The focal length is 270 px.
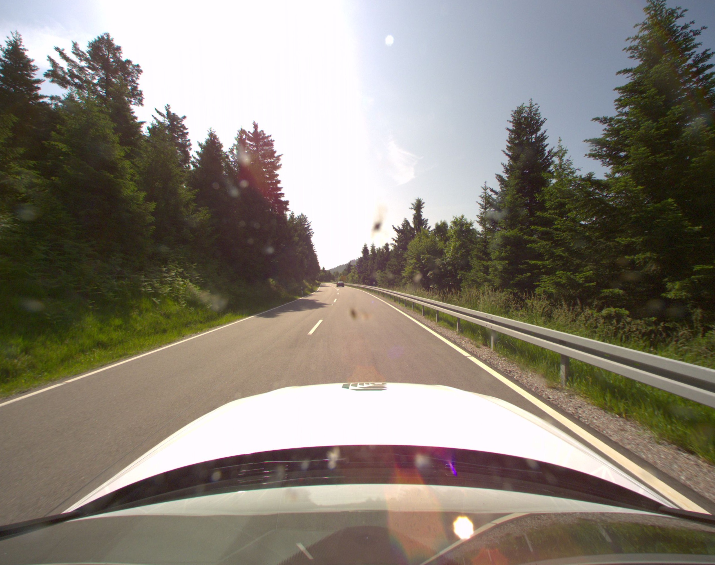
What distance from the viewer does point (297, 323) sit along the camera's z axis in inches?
404

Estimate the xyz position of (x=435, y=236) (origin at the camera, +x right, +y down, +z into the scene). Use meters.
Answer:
(10.57, -6.14, 36.83)

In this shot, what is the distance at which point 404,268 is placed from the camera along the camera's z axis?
38822 millimetres

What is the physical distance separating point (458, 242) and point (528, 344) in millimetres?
24076

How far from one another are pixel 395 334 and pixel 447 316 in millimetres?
3026

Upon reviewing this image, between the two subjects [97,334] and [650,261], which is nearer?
[97,334]

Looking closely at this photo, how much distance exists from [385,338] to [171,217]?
18.1 meters

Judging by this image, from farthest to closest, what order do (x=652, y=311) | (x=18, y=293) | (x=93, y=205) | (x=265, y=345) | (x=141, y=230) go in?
(x=141, y=230) → (x=93, y=205) → (x=652, y=311) → (x=18, y=293) → (x=265, y=345)

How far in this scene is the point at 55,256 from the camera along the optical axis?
29.8ft

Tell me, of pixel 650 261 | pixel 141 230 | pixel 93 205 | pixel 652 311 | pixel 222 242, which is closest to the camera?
pixel 650 261

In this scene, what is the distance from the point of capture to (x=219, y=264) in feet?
69.5

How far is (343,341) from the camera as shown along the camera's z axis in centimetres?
696

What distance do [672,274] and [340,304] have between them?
14646 millimetres

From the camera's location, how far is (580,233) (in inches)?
412

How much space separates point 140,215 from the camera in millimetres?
12871

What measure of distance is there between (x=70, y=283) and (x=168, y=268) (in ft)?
18.1

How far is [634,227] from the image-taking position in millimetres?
9132

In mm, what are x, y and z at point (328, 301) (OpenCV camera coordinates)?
(-2231, 1419, 21130)

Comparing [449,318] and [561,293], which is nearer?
[449,318]

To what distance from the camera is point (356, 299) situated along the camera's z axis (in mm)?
22187

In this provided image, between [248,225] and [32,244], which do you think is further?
[248,225]

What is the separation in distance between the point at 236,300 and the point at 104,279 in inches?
335

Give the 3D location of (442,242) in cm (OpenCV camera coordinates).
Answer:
(1072, -494, 3390)
